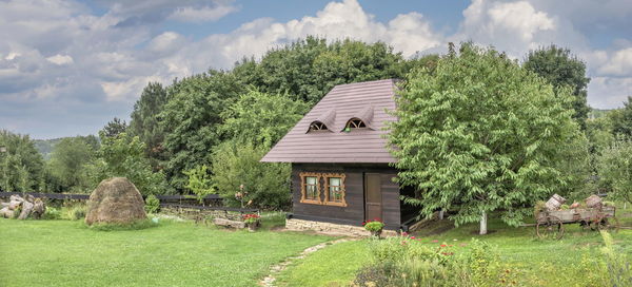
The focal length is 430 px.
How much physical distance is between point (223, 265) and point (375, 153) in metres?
8.32

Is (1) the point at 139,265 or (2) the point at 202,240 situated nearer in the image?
(1) the point at 139,265

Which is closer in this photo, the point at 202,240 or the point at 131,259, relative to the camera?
the point at 131,259

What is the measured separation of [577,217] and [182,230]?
685 inches

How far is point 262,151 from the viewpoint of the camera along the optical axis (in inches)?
1112

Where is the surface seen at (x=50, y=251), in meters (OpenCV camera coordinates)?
(-9.75, 3.96, 15.84)

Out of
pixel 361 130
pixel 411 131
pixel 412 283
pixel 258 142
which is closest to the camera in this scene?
pixel 412 283

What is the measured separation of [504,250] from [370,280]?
20.1ft

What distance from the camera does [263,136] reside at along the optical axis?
3073 cm

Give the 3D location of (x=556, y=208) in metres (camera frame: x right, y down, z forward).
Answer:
(8.32, 2.24, 14.95)

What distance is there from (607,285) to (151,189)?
1158 inches

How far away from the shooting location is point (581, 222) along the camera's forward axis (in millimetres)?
14562

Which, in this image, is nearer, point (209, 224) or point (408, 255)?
point (408, 255)

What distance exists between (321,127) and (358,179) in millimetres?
3656

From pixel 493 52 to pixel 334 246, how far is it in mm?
10153

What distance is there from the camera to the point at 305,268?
1313cm

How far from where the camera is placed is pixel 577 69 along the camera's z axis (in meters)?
39.5

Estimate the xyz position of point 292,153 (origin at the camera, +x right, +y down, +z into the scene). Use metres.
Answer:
(-1.21, 0.51, 22.02)

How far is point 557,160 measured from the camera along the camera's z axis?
57.8ft

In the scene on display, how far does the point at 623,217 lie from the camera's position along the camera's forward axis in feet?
57.5

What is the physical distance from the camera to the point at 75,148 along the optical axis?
2237 inches

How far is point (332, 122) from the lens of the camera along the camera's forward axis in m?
22.3

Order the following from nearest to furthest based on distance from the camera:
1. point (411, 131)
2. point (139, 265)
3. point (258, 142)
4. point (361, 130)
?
point (139, 265) → point (411, 131) → point (361, 130) → point (258, 142)
